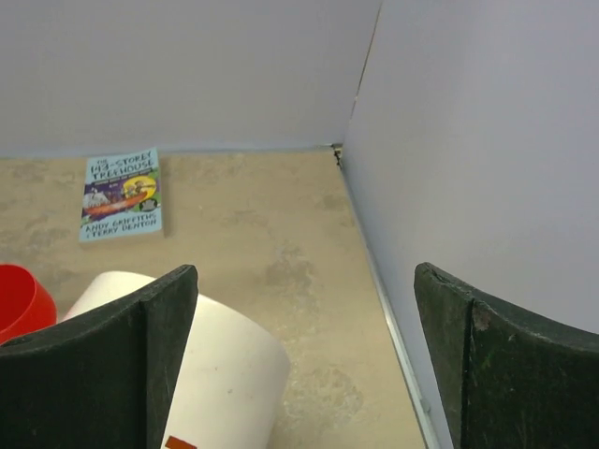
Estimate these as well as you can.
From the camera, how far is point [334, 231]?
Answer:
About 0.68 m.
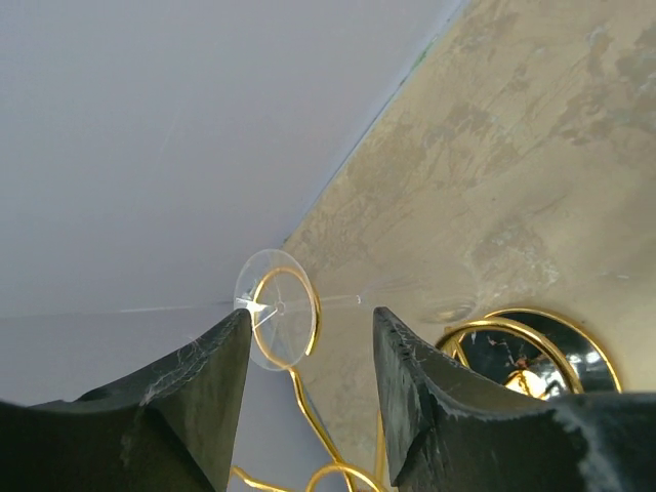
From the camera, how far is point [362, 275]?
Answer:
About 0.54 m.
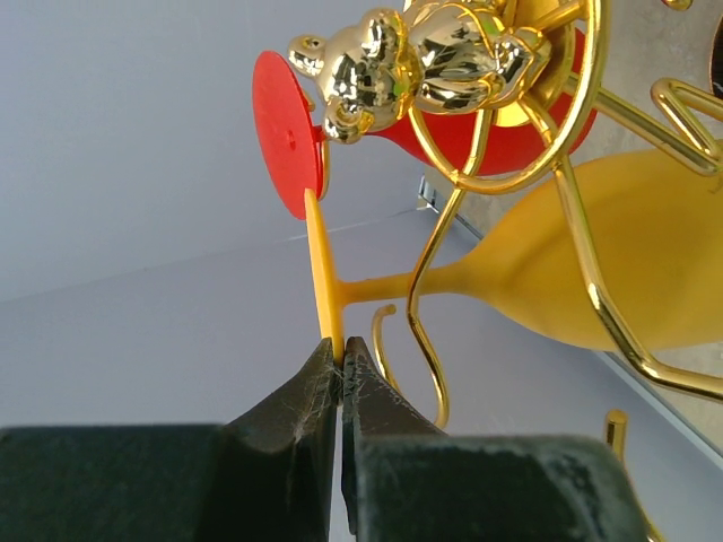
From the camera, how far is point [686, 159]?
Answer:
About 0.11 m.
